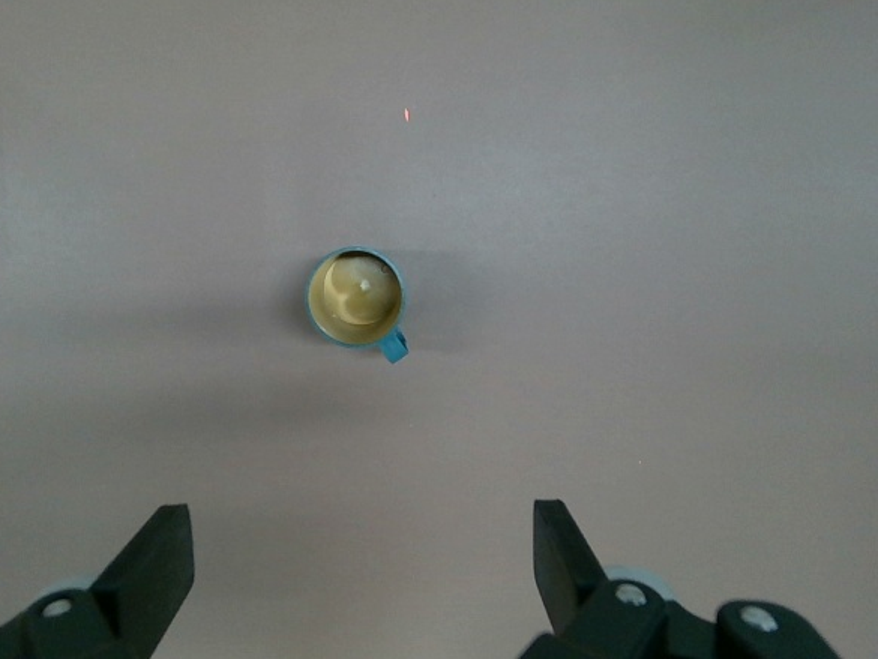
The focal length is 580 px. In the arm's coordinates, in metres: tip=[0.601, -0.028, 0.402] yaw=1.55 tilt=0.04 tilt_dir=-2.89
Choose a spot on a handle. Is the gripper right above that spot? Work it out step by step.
Handle: at (392, 344)
Where the gripper would land: (390, 333)
Offset right in the image ≈ 0.002 m
Offset up in the image ≈ -0.009 m
Image right, in the arm's axes = (cos(yaw), sin(yaw)) = (cos(1.55), sin(1.55)) = (0.021, 1.000)
Image up, in the arm's axes = (-sin(yaw), cos(yaw)) = (-1.000, 0.021)
Move = offset right × image right + offset up × image up = 0.002 × (0.021, 1.000) + (-0.009) × (-1.000, 0.021) = (0.009, 0.002) m
New position = tip + move = (0.601, -0.028) + (0.009, 0.002) = (0.610, -0.026) m
Distance to move = √(0.009² + 0.002²) = 0.009 m
Lined up (within 0.02 m)? 0.009 < 0.02, so yes
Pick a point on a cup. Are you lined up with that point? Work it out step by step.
Cup: at (356, 287)
Where the gripper would land: (390, 333)
Offset right in the image ≈ -0.033 m
Offset up in the image ≈ 0.041 m
Image right, in the arm's axes = (cos(yaw), sin(yaw)) = (cos(1.55), sin(1.55)) = (0.021, 1.000)
Image up, in the arm's axes = (-sin(yaw), cos(yaw)) = (-1.000, 0.021)
Move = offset right × image right + offset up × image up = -0.033 × (0.021, 1.000) + 0.041 × (-1.000, 0.021) = (-0.042, -0.032) m
New position = tip + move = (0.601, -0.028) + (-0.042, -0.032) = (0.559, -0.060) m
Distance to move = √((-0.042)² + (-0.032)²) = 0.053 m
Lined up (within 0.02 m)? 0.053 ≥ 0.02, so no
